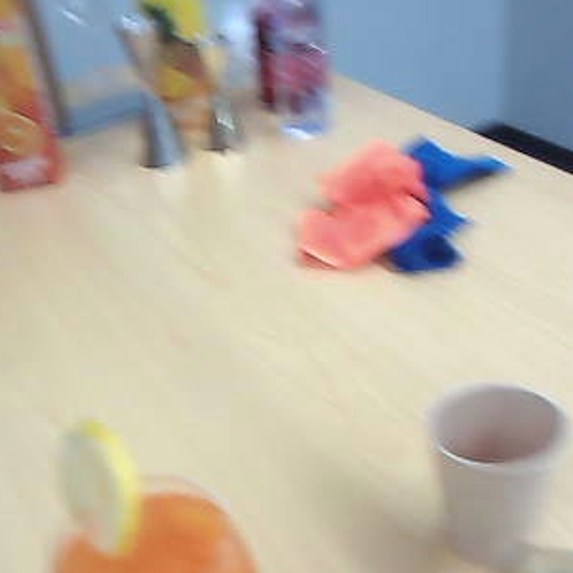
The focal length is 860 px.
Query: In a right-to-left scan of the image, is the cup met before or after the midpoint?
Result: Before.
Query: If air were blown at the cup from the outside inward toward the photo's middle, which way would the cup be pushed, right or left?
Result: Left.
